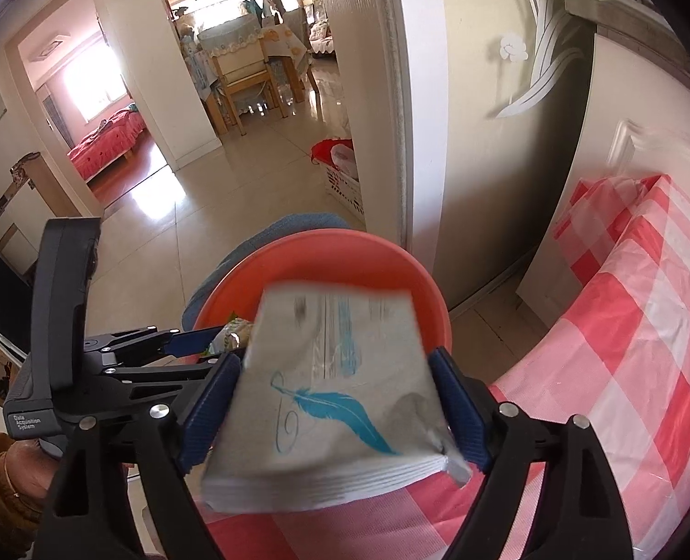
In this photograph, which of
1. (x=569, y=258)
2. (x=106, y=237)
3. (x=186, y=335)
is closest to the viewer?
(x=186, y=335)

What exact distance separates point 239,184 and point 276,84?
106.7 centimetres

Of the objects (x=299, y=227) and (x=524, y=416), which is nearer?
(x=524, y=416)

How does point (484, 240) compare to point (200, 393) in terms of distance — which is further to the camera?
point (484, 240)

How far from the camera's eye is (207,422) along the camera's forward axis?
0.074 meters

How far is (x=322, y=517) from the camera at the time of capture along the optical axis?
0.279 feet

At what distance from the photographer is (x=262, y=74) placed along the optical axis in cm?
157.9

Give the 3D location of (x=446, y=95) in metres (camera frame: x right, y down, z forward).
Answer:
(0.100, -0.178, 0.216)

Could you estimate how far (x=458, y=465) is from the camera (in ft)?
0.237

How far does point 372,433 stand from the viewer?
8.4cm

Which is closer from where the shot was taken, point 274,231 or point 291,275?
point 291,275

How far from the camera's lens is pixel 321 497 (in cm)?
7.0

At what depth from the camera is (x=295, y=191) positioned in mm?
1250

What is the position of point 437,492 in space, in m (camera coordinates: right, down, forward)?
(0.039, 0.086, 0.085)

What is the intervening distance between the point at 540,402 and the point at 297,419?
10.6cm

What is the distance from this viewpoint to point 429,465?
74 mm

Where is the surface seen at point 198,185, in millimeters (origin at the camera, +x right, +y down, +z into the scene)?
(-890, -576, 1475)

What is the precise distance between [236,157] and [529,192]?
1691mm

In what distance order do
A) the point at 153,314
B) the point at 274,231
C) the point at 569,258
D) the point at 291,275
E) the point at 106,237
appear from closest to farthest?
the point at 291,275, the point at 274,231, the point at 569,258, the point at 153,314, the point at 106,237

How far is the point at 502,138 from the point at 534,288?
1.217ft

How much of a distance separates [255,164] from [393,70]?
1.500 metres

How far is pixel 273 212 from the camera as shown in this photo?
46.47 inches

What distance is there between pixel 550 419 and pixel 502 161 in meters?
0.442
